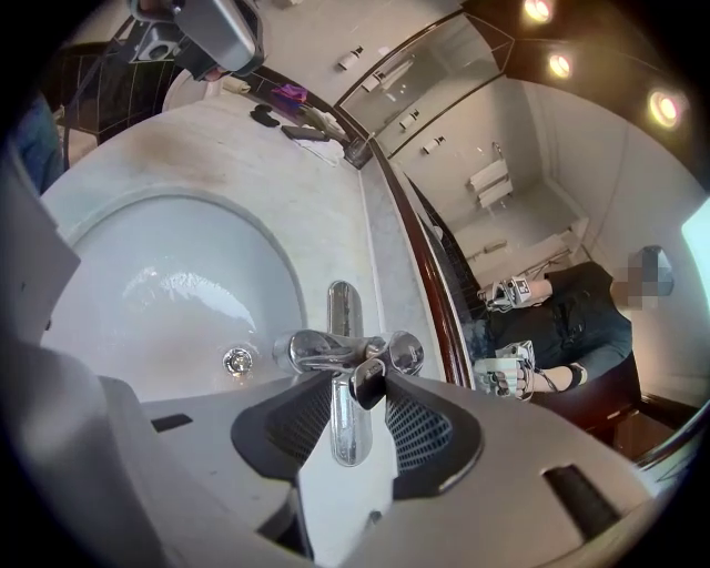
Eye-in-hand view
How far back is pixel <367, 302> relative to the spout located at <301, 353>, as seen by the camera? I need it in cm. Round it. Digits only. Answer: 22
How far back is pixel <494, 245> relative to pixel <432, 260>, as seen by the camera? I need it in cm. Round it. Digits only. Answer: 101
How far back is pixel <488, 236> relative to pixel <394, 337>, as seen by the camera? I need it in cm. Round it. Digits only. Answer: 118
